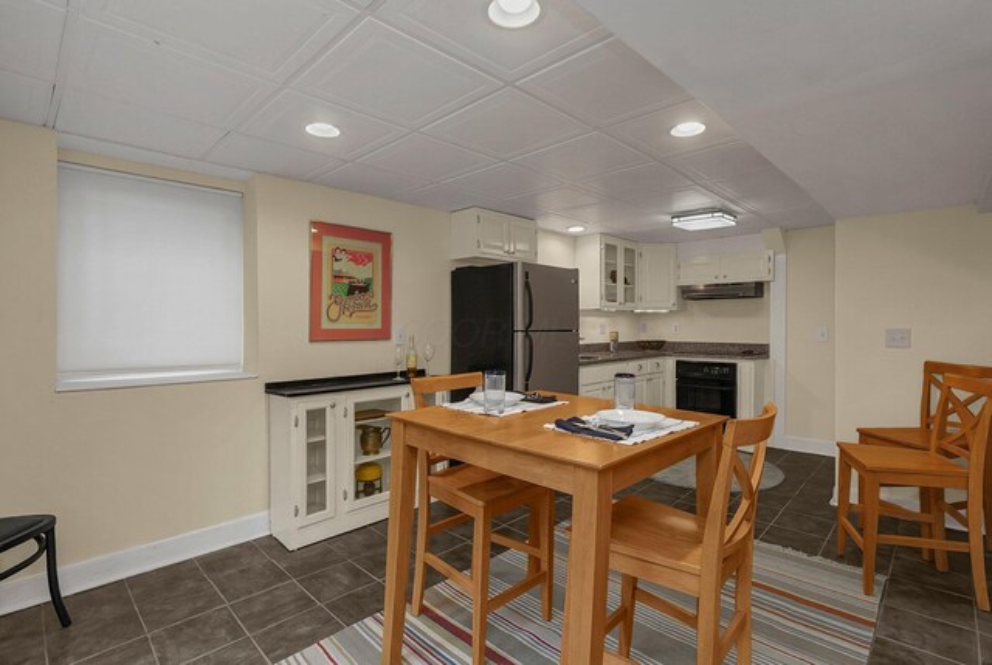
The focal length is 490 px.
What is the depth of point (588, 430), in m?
1.62
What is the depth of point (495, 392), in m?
2.06
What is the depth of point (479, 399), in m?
2.22
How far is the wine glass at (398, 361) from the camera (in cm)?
381.4
